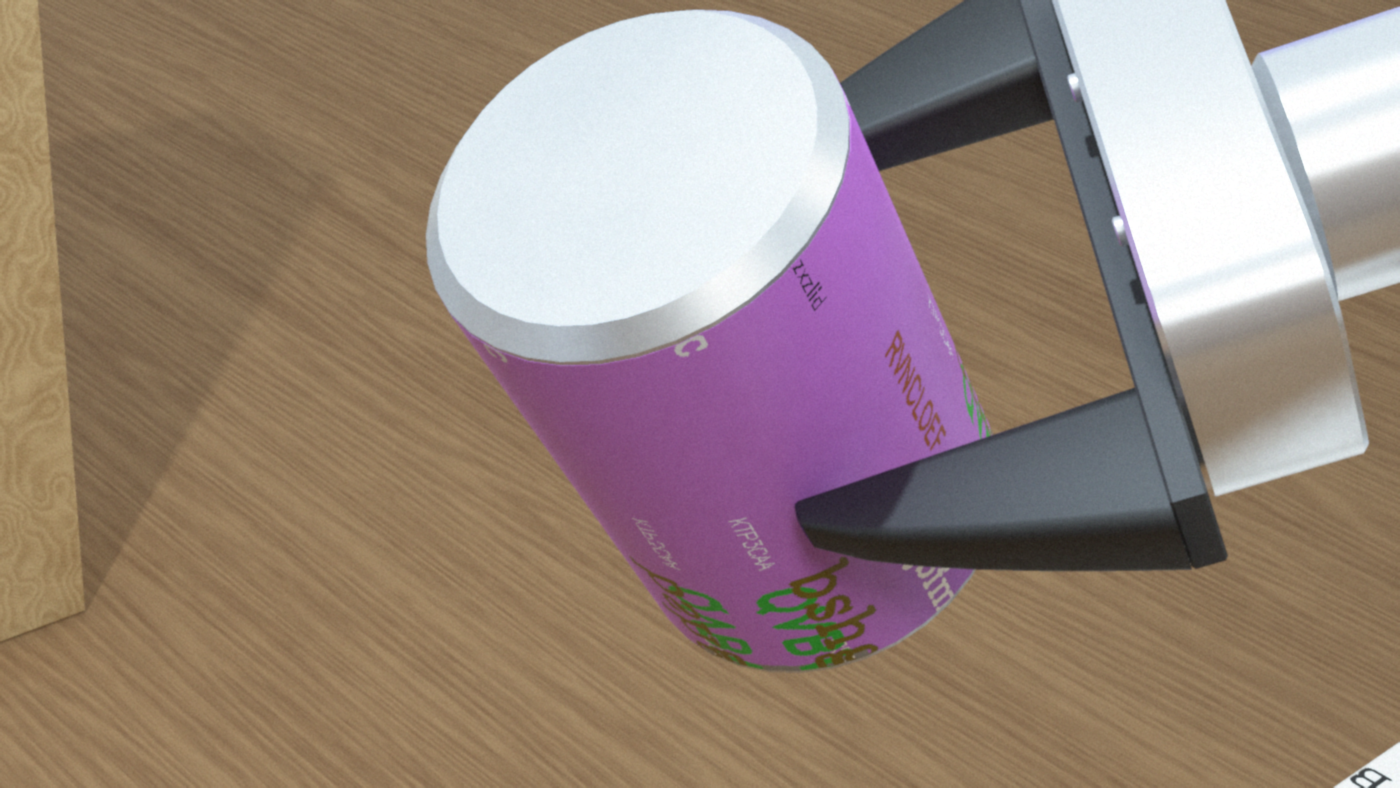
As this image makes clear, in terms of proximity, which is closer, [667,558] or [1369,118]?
[1369,118]

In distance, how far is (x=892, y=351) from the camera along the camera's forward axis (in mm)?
372

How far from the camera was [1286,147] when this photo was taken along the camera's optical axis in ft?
1.188

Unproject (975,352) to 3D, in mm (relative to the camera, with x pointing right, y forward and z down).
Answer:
(339, 2736, -51)

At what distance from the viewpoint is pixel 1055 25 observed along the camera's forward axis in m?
0.408

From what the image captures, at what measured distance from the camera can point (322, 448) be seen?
7.956 feet

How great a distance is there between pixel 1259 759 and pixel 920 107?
173.2 cm

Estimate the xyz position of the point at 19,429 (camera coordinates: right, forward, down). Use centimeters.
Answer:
(-60.7, 198.7, 3.2)

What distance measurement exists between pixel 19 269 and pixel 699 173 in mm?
1678

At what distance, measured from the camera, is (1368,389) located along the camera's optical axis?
2716mm

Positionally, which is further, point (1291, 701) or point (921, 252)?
point (921, 252)

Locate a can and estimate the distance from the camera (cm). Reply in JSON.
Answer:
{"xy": [707, 322], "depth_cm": 33.9}

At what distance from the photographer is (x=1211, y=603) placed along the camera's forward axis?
2.263m

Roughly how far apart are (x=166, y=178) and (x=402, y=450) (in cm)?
82.0

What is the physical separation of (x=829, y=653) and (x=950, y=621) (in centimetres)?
181.2

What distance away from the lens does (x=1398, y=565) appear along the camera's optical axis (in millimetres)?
2353

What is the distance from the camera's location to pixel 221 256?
9.317 ft

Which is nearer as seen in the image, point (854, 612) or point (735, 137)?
point (735, 137)
